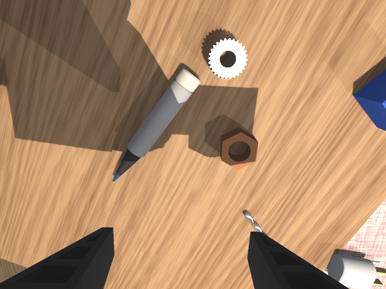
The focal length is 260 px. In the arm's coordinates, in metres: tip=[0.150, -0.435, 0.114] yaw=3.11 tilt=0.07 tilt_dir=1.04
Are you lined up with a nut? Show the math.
Nut: pixel (240, 157)
Spot straight below the gripper: (188, 165)
Gap right in the picture ≈ 0.040 m
Gap up in the picture ≈ 0.012 m
Picture right, in the arm's axes = (cos(yaw), sin(yaw)) = (cos(3.11), sin(3.11)) = (-1.000, 0.032)
Picture up, in the arm's axes = (-sin(yaw), cos(yaw)) = (-0.032, -1.000)
Move = gap right × picture right + gap up × picture up = 0.040 × (-1.000, 0.032) + 0.012 × (-0.032, -1.000) = (-0.040, -0.011) m
New position = tip + move = (0.150, -0.435) + (-0.040, -0.011) = (0.110, -0.446) m
Distance to move = √((-0.040)² + (-0.011)²) = 0.041 m
Lined up (within 0.02 m)? 0.041 ≥ 0.02, so no
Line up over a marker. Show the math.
Marker: pixel (159, 118)
Spot straight below the gripper: (188, 165)
Gap right in the picture ≈ -0.021 m
Gap up in the picture ≈ 0.041 m
Picture right, in the arm's axes = (cos(yaw), sin(yaw)) = (cos(3.11), sin(3.11)) = (-1.000, 0.032)
Picture up, in the arm's axes = (-sin(yaw), cos(yaw)) = (-0.032, -1.000)
Move = gap right × picture right + gap up × picture up = -0.021 × (-1.000, 0.032) + 0.041 × (-0.032, -1.000) = (0.020, -0.042) m
New position = tip + move = (0.150, -0.435) + (0.020, -0.042) = (0.170, -0.477) m
Distance to move = √(0.020² + (-0.042)²) = 0.047 m
Lined up before the move (within 0.02 m)? 0.047 ≥ 0.02, so no
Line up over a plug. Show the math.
Plug: pixel (354, 271)
Spot straight below the gripper: (188, 165)
Gap right in the picture ≈ 0.144 m
Gap up in the picture ≈ -0.082 m
Picture right, in the arm's axes = (cos(yaw), sin(yaw)) = (cos(3.11), sin(3.11)) = (-1.000, 0.032)
Picture up, in the arm's axes = (-sin(yaw), cos(yaw)) = (-0.032, -1.000)
Move = gap right × picture right + gap up × picture up = 0.144 × (-1.000, 0.032) + (-0.082) × (-0.032, -1.000) = (-0.141, 0.087) m
New position = tip + move = (0.150, -0.435) + (-0.141, 0.087) = (0.009, -0.348) m
Distance to move = √((-0.141)² + 0.087²) = 0.166 m
Lined up before the move (within 0.02 m)? 0.166 ≥ 0.02, so no
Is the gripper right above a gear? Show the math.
Gear: pixel (235, 58)
Spot straight below the gripper: (188, 165)
Gap right in the picture ≈ 0.026 m
Gap up in the picture ≈ 0.084 m
Picture right, in the arm's axes = (cos(yaw), sin(yaw)) = (cos(3.11), sin(3.11)) = (-1.000, 0.032)
Picture up, in the arm's axes = (-sin(yaw), cos(yaw)) = (-0.032, -1.000)
Move = gap right × picture right + gap up × picture up = 0.026 × (-1.000, 0.032) + 0.084 × (-0.032, -1.000) = (-0.029, -0.083) m
New position = tip + move = (0.150, -0.435) + (-0.029, -0.083) = (0.121, -0.518) m
Distance to move = √((-0.029)² + (-0.083)²) = 0.088 m
Lined up (within 0.02 m)? 0.088 ≥ 0.02, so no
